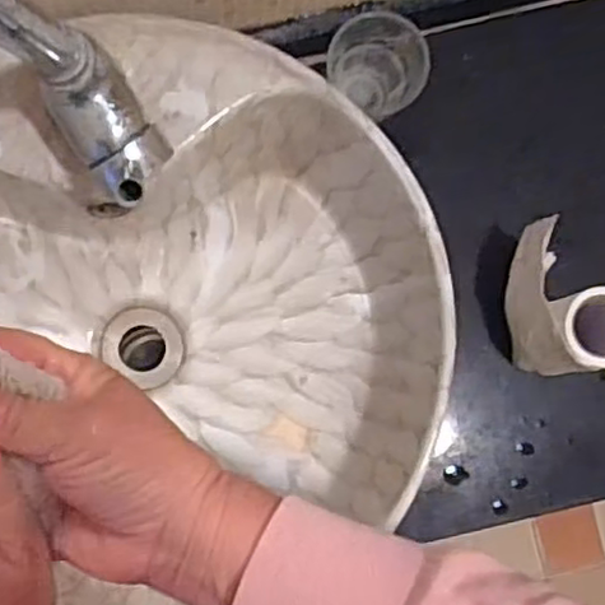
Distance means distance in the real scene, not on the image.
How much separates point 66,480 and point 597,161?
52.7cm

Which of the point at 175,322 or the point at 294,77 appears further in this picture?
the point at 175,322

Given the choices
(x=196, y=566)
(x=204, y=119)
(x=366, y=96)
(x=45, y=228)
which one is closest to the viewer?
(x=196, y=566)

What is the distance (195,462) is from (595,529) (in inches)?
42.16

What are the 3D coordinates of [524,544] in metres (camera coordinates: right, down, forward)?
(0.324, 0.356, 1.232)

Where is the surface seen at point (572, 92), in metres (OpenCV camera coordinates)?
(0.210, -0.163, 0.694)

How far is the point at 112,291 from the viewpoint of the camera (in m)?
0.596

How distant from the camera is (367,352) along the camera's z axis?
23.33 inches

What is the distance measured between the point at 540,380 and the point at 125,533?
429mm

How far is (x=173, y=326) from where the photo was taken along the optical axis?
602 mm

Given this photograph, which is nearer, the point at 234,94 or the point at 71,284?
the point at 234,94

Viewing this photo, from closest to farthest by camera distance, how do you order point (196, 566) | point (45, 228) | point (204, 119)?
point (196, 566)
point (204, 119)
point (45, 228)

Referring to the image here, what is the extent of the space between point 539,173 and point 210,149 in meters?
0.286

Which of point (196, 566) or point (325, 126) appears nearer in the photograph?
point (196, 566)

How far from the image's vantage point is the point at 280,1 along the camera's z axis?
600 millimetres

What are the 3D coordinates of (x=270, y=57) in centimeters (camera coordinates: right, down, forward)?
(-2.0, -14.9, 52.4)

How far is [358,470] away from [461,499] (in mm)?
134

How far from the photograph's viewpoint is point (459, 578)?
0.299m

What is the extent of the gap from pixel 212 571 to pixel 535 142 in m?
0.494

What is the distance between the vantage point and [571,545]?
4.086ft

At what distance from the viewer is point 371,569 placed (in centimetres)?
29.8

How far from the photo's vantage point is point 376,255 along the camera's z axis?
58.3 cm

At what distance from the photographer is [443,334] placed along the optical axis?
0.515m
